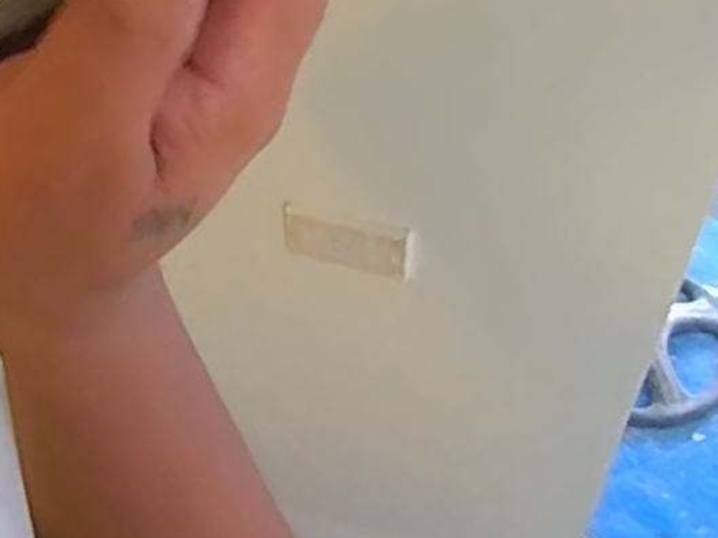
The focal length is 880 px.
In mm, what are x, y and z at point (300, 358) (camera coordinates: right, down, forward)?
(-62, 92, 916)

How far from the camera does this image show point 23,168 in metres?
0.16

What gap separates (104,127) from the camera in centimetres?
15.7

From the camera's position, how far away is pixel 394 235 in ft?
2.64

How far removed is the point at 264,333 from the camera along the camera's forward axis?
3.039 feet

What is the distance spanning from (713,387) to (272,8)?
2027mm

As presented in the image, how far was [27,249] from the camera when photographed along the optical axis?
0.18 meters

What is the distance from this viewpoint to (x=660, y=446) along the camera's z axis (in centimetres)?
189.8

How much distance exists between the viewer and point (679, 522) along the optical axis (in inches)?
72.90

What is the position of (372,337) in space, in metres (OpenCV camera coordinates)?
(0.011, 0.068, 0.906)

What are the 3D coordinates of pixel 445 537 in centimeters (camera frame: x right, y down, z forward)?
(11.1, 35.9, 123.8)

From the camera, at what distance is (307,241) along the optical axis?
2.739ft

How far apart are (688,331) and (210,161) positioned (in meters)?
2.09

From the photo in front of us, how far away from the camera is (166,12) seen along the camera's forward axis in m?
0.15
